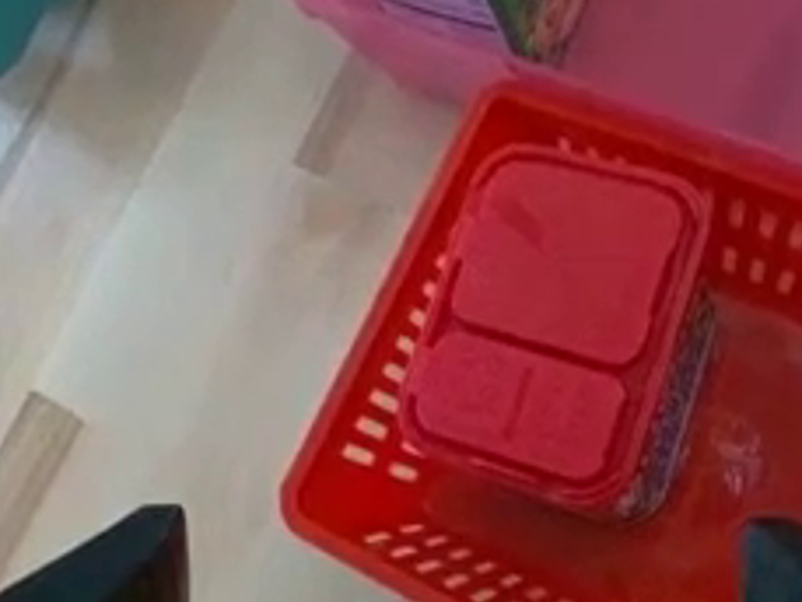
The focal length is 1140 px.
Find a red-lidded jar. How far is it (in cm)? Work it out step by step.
Pixel: (569, 320)
Opposite edges: (522, 492), (615, 165)
Size in the image = sqrt((615 - 522)^2 + (492 - 165)^2) = 340 px
True size ≈ 6.5 cm
Distance = focal length * true size / size in the image = 1140 * 6.5 / 340 = 21.8 cm
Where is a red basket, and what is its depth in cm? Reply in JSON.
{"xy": [600, 596], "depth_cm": 28.2}
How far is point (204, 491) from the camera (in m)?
0.323
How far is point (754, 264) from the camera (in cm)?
26.3
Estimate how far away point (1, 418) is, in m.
0.348
